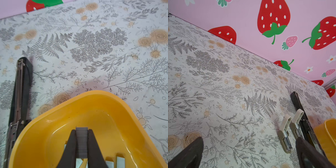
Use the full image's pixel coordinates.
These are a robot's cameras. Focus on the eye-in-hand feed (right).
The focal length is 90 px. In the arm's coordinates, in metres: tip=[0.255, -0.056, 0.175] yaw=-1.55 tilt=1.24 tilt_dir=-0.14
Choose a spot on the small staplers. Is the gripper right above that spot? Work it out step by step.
Small staplers: pixel (284, 131)
Spot straight below the gripper: (216, 163)
Gap right in the image ≈ 0.199 m
Gap up in the image ≈ 0.086 m
Image right, in the arm's axes = (cos(yaw), sin(yaw)) = (cos(-1.55), sin(-1.55)) = (0.021, -1.000)
Image up, in the arm's axes = (-sin(yaw), cos(yaw)) = (1.000, 0.021)
Move = gap right * image right + gap up * image up = 0.199 * (0.021, -1.000) + 0.086 * (1.000, 0.021) = (0.090, -0.197) m
Target = tip + move = (0.255, -0.056) + (0.090, -0.197) = (0.345, -0.253) m
Distance to move = sqrt(0.090^2 + (-0.197)^2) = 0.217 m
Lined up (within 0.02 m)? 0.217 >= 0.02, so no
